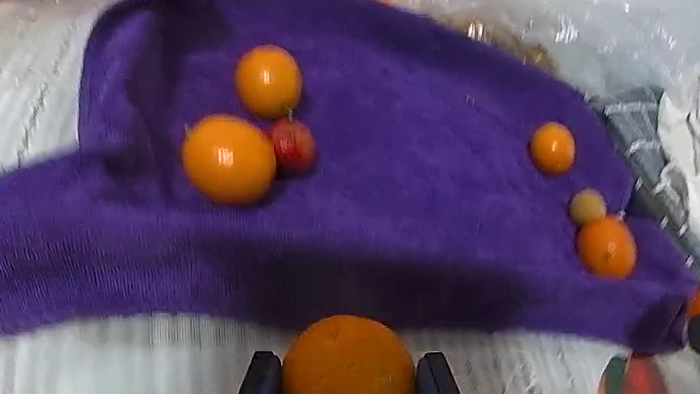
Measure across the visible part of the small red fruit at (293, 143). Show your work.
Real size ≈ 2.4 cm
Edge pixels: (286, 119), (302, 172)
Apparent size = sqrt((302 - 286)^2 + (172 - 119)^2) = 55 px
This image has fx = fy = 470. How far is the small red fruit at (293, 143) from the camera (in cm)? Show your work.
Distance = focal length * real size / apparent size = 470 * 2.4 / 55 = 20.5 cm
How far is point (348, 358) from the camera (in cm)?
10.9
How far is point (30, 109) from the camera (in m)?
0.166
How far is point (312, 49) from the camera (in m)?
0.269
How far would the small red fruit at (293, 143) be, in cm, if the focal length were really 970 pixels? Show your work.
Distance = focal length * real size / apparent size = 970 * 2.4 / 55 = 42.3 cm
